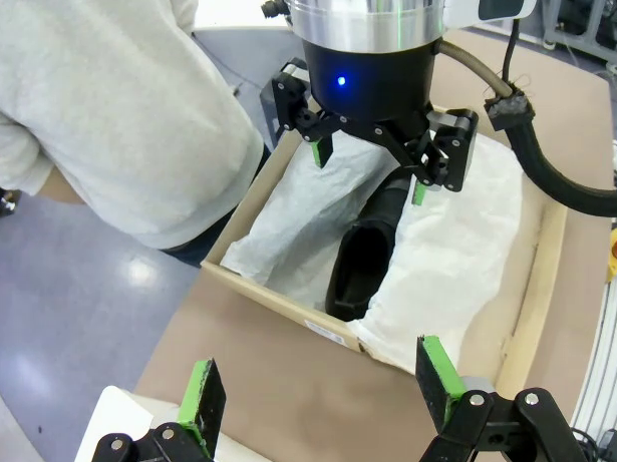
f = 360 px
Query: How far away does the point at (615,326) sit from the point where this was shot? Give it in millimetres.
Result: about 480 millimetres
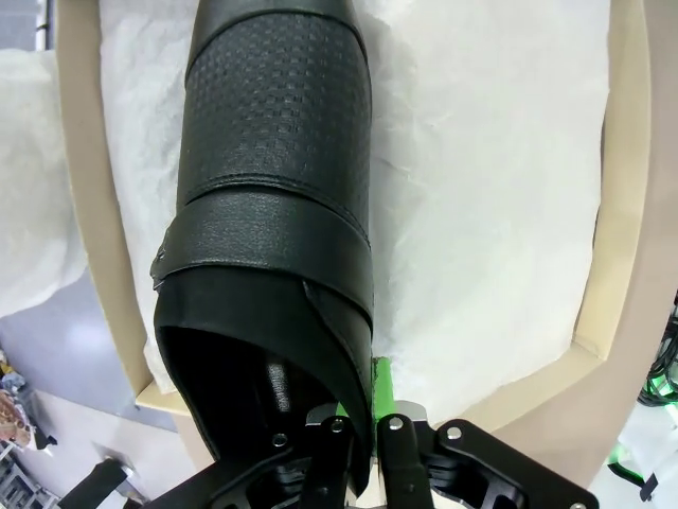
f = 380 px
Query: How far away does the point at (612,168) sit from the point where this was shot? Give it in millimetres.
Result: about 250 millimetres
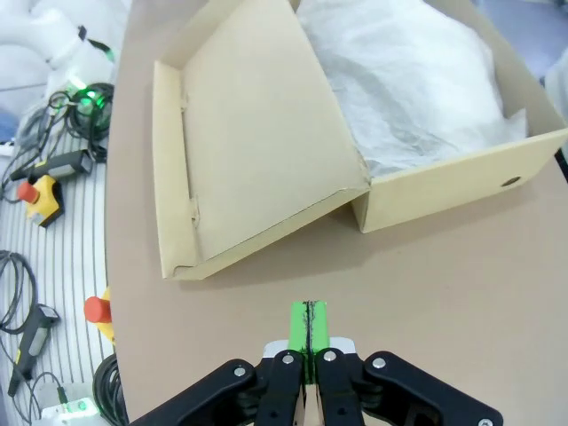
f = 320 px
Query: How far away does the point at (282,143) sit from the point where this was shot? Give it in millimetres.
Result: about 264 millimetres
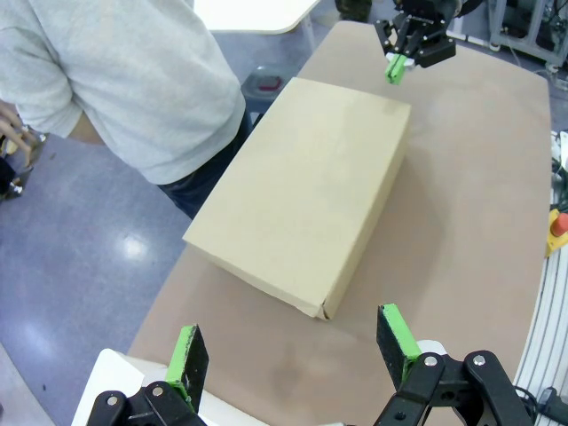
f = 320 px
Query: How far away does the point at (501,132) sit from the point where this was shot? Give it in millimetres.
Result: about 536 millimetres
